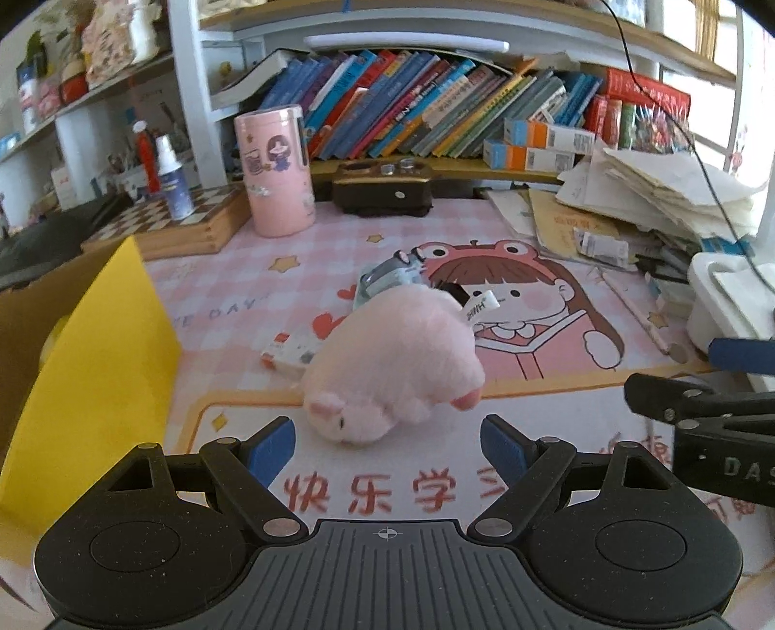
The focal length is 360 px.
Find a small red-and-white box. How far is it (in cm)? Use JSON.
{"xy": [288, 356], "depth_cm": 26.4}
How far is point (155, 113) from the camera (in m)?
0.646
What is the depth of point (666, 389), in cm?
11.3
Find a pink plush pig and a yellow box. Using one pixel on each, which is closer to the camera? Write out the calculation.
Pink plush pig: pixel (393, 364), depth ≈ 18.7 cm
Yellow box: pixel (92, 369), depth ≈ 15.4 cm
Compare the depths: 15.4 < 18.7
Answer: yellow box
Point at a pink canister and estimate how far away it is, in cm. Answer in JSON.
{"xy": [276, 172], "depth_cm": 38.8}
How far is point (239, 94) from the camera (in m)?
0.447
